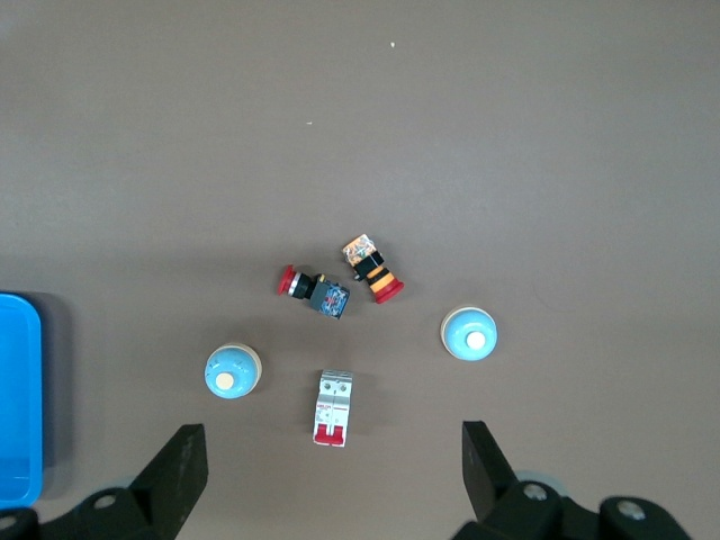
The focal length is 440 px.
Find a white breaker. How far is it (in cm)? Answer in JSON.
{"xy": [335, 383], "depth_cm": 48.6}
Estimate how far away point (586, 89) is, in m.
0.490
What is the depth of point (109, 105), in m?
0.496
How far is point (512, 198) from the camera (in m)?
0.504
